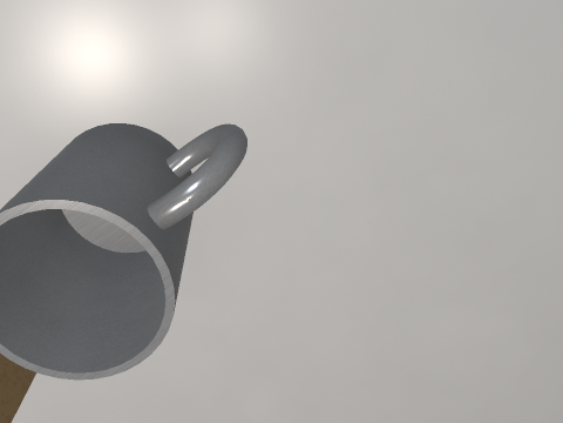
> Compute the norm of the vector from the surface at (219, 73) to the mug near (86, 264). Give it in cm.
10.5 cm
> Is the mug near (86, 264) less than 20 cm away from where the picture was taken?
No
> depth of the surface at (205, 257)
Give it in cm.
26.6 cm
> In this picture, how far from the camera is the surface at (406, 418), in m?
0.319 m
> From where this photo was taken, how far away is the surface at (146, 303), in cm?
20.8 cm
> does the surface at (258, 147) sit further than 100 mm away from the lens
Yes
